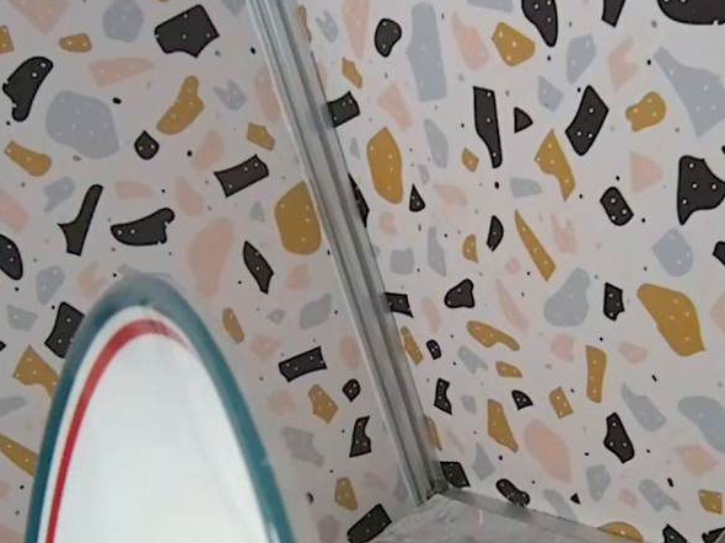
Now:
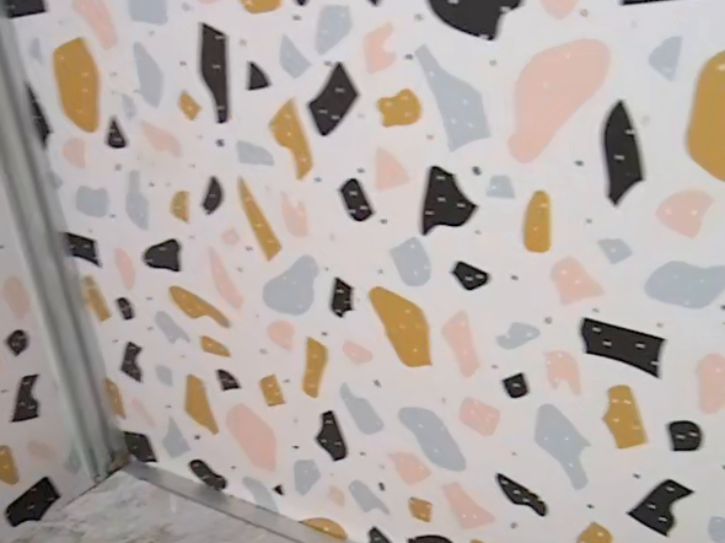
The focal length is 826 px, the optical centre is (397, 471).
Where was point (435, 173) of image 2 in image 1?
[686, 162]
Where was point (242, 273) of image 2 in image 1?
[525, 297]
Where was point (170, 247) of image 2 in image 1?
[465, 287]
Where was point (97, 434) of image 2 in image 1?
[419, 465]
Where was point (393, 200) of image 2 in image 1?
[650, 198]
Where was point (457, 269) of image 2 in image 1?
[718, 250]
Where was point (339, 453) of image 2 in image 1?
[627, 455]
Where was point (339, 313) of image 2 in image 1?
[613, 317]
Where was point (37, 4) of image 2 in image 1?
[353, 110]
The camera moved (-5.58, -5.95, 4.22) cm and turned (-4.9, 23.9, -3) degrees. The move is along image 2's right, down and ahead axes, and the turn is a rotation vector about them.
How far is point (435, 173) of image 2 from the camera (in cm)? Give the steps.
Match in image 1: (686, 162)
Lens distortion: small, but non-square pixels can throw off triangulation
Estimated depth ≈ 52.2 cm
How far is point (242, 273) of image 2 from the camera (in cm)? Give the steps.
Match in image 1: (525, 297)
Lens distortion: small, but non-square pixels can throw off triangulation
Estimated depth ≈ 65.3 cm
